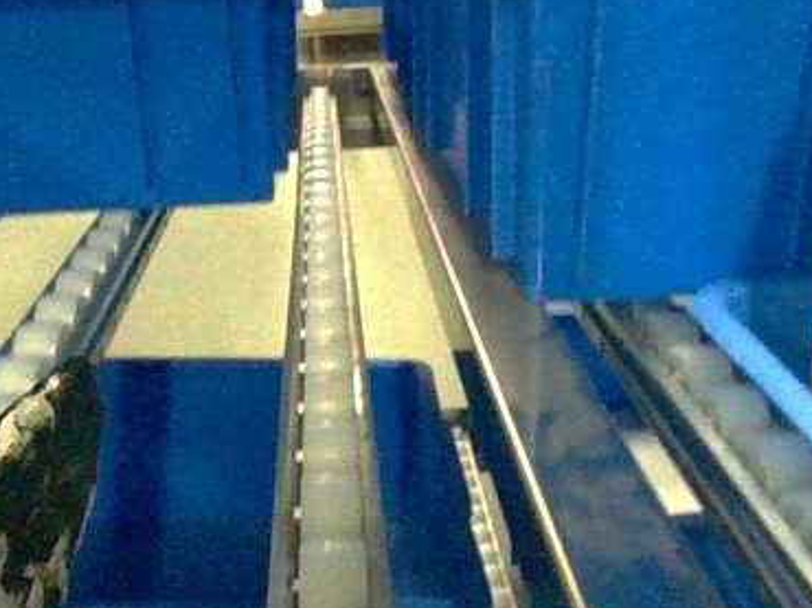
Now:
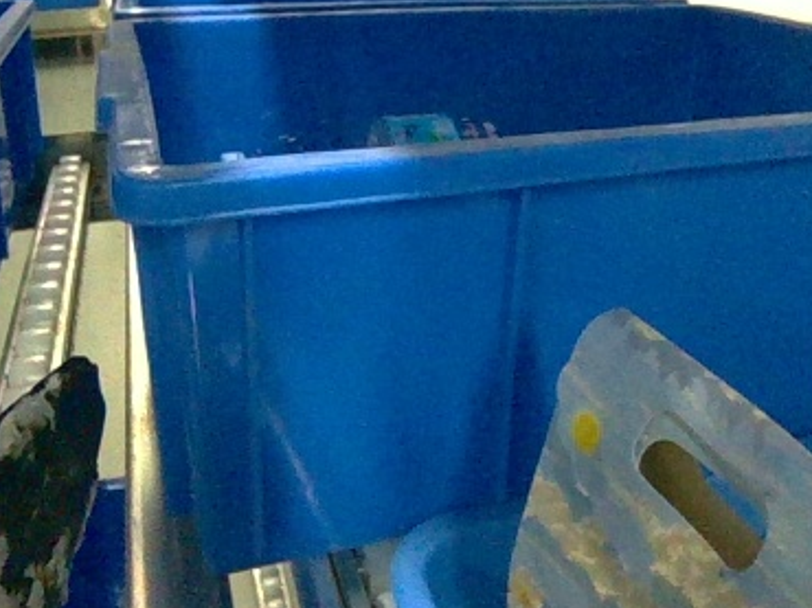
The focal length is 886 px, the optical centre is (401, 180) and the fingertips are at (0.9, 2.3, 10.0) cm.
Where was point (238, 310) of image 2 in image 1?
[584, 43]
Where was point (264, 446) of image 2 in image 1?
[595, 177]
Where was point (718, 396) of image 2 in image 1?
out of view
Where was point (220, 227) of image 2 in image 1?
out of view
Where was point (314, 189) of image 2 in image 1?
out of view
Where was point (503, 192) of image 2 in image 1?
out of view
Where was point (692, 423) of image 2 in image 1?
out of view
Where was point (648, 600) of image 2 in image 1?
out of view
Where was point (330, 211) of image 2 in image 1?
out of view
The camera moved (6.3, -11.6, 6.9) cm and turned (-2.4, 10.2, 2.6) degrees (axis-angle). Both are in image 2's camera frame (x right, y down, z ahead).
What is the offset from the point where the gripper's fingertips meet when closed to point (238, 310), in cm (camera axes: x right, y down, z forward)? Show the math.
In image 1: (584, 43)
Lens distortion: small
Without the rotation = (584, 43) rotated by (2.4, -10.2, -2.6) degrees = (417, 3)
Shift in y = 3 − 310 = -307 px
Pixels from centre = 3 − 180 = -177 px
Depth = (focal length × move down − pixels from centre × move ahead) ÷ shift = (886 × (-11.6) − (-177) × 6.9) ÷ (-307) = (-10277.6 − (-1221.3)) ÷ (-307) = -9056.3 ÷ (-307) = 29.5 cm
Right of the camera = (x − centre x) × depth ÷ focal length = (238 − 401) × 29.5 ÷ 886 = -5.4 cm
Down from the camera = (y − centre y) × depth ÷ focal length = (310 − 180) × 29.5 ÷ 886 = 4.3 cm
From the fingertips = (right, down, depth) − fingertips = (-5.4, 4.3, 29.5) − (0.9, 2.3, 10.0) = (-6.3, 2.0, 19.5) cm
Is that point where the fingertips would close? no
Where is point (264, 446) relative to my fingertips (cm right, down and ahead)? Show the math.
In image 1: (595, 177)
Lens distortion: small
Without the rotation = (595, 177) rotated by (2.4, -10.2, -2.6) degrees = (433, 135)
Shift in y = 135 − 446 = -311 px
Pixels from centre = 135 − 180 = -45 px
Depth = (focal length × move down − pixels from centre × move ahead) ÷ shift = (886 × (-11.6) − (-45) × 6.9) ÷ (-311) = (-10277.6 − (-310.5)) ÷ (-311) = -9967.1 ÷ (-311) = 32.0 cm
Right of the camera ≈ -5.0 cm
Down from the camera ≈ 9.8 cm
From the fingertips = (right, down, depth) − fingertips = (-5.0, 9.8, 32.0) − (0.9, 2.3, 10.0) = (-5.9, 7.5, 22.0) cm
Is that point where the fingertips would close? no
